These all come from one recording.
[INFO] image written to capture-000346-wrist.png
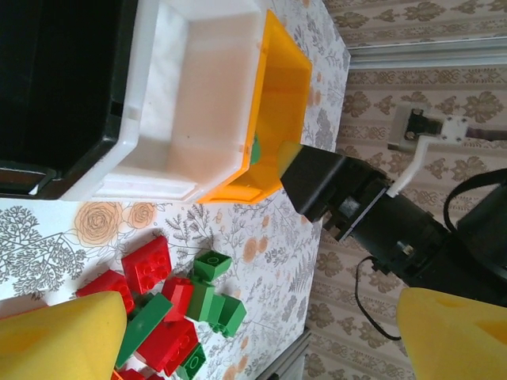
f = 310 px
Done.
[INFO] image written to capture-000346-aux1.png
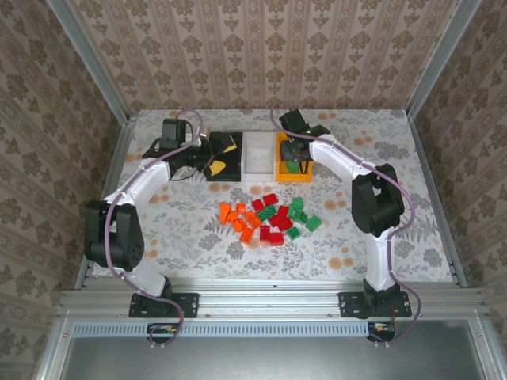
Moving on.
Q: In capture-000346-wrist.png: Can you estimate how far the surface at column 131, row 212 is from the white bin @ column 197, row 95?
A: 12.4 cm.
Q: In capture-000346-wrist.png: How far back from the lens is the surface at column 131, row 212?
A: 27.1 cm.
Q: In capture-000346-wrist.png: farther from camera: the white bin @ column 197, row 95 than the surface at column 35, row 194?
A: Yes.
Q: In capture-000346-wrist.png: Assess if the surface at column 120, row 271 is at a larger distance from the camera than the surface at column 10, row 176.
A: Yes.
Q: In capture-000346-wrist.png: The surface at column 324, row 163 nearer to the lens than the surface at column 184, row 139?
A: Yes.
